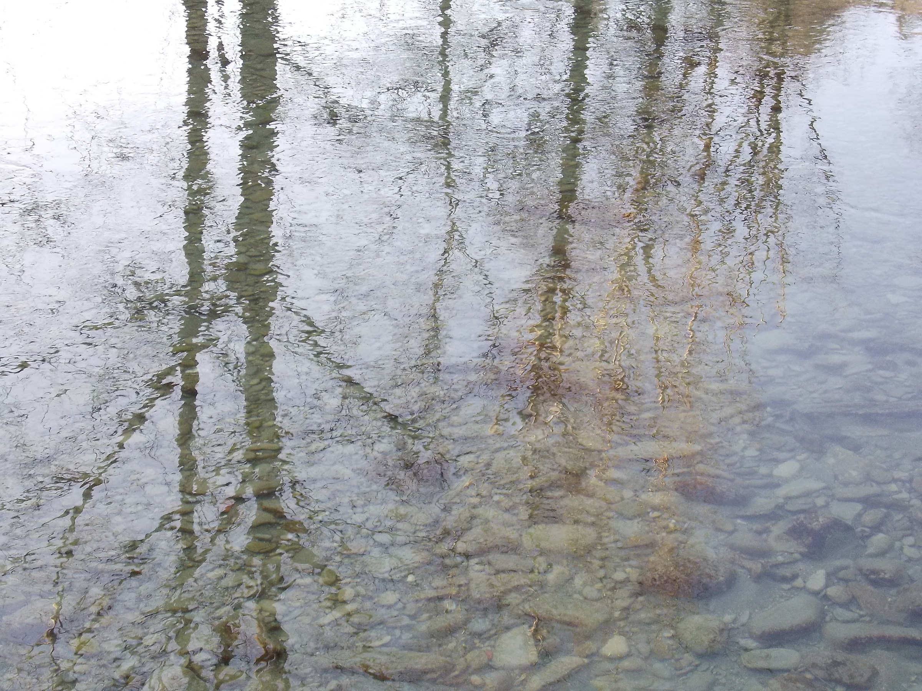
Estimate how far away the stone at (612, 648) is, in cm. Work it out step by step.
Opposite edges: (599, 651), (629, 651)
Physical size ≈ 6.5 cm
Apparent size = 629 - 599 = 30 px
Focal length ≈ 1890 px
Distance from the camera = focal length × physical size / apparent size = 1890 × 6.5 / 30 = 409.5 cm
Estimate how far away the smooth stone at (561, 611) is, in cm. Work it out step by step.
Opposite edges: (527, 602), (609, 619)
Physical size ≈ 18.6 cm
Apparent size = √((609 - 527)² + (619 - 602)²) = 84 px
Distance from the camera = focal length × physical size / apparent size = 1890 × 18.6 / 84 = 418.5 cm
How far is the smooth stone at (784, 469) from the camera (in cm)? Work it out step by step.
Opposite edges: (772, 475), (800, 463)
Physical size ≈ 7.7 cm
Apparent size = √((800 - 772)² + (475 - 463)²) = 30 px
Distance from the camera = focal length × physical size / apparent size = 1890 × 7.7 / 30 = 485.1 cm
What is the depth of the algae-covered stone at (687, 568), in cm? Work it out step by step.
Opposite edges: (646, 564), (732, 582)
Physical size ≈ 20.1 cm
Apparent size = √((732 - 646)² + (582 - 564)²) = 88 px
Distance from the camera = focal length × physical size / apparent size = 1890 × 20.1 / 88 = 431.7 cm
